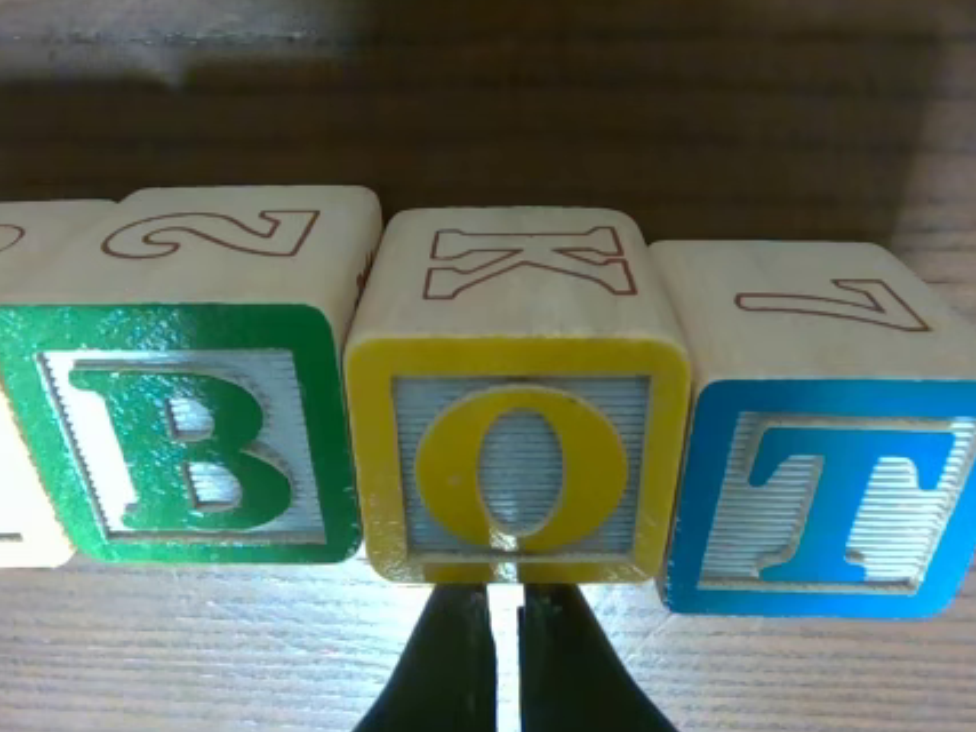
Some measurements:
depth from camera for the block near x=517, y=355
=> 2.4 in
Determine the physical width of the wooden cube near x=172, y=337.
=> 1.2 in
How far is the wooden cube near x=172, y=337 from where the picture was taken?
=> 2.5 in
Estimate the block near x=517, y=355's real width, not how big it looks in the image.
=> 1.1 in
